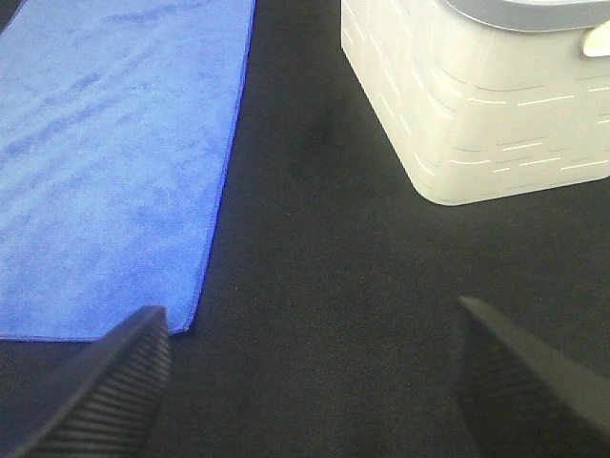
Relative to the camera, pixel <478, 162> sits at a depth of 37.7 centimetres.
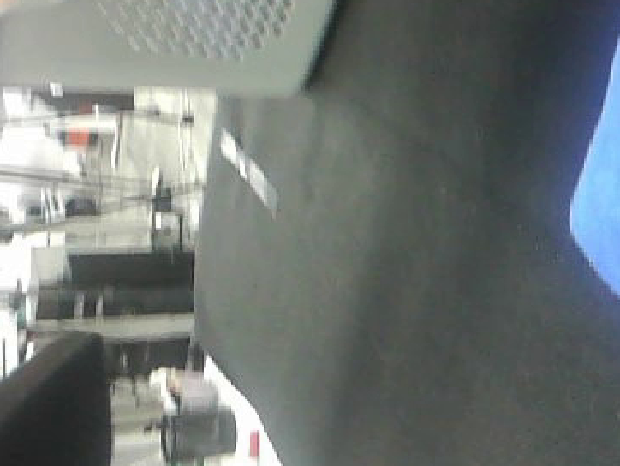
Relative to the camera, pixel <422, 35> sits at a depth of 37.8 centimetres.
